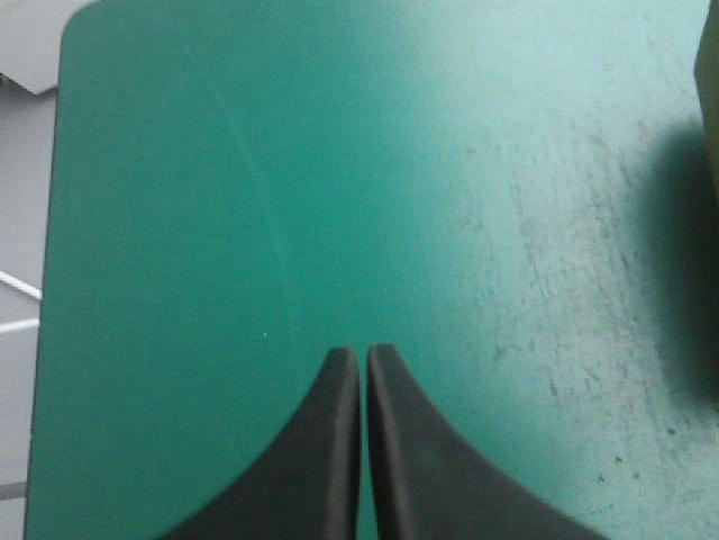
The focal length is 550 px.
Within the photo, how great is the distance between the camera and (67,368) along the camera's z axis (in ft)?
1.349

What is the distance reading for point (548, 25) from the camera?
0.370 metres

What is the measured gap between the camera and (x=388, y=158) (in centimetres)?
38.0

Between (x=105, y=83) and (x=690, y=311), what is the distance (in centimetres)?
47.6

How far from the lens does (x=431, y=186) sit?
36.4cm

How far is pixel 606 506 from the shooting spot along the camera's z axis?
0.284 meters

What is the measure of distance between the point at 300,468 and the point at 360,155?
326mm

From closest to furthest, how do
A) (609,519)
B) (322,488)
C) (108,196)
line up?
(322,488) → (609,519) → (108,196)

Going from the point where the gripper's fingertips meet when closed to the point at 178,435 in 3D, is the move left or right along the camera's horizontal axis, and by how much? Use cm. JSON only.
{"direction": "left", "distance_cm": 11.8}

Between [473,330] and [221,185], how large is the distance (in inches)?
8.44

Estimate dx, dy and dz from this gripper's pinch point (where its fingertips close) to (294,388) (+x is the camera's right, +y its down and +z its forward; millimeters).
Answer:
(-40, 61, 234)

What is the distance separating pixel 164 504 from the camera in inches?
14.09

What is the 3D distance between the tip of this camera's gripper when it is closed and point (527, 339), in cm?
22.3

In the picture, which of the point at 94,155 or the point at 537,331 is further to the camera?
the point at 94,155

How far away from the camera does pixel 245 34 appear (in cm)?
45.7

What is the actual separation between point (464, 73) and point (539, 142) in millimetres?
73

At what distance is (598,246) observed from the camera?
322 millimetres

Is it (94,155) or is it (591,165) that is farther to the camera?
(94,155)

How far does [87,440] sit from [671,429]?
363 mm

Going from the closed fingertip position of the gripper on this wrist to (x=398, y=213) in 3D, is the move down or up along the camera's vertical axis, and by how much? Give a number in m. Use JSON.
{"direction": "up", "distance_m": 0.051}

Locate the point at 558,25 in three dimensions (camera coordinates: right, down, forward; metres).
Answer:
(0.133, -0.143, 0.368)

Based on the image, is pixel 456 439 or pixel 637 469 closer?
pixel 456 439

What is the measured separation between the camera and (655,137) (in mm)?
329

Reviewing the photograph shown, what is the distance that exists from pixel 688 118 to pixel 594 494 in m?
0.217

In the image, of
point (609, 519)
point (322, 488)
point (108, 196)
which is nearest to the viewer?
point (322, 488)

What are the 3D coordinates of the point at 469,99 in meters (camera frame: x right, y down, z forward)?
(0.076, -0.096, 0.373)

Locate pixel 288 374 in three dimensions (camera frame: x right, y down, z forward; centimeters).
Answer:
(-4.3, 8.5, 35.8)
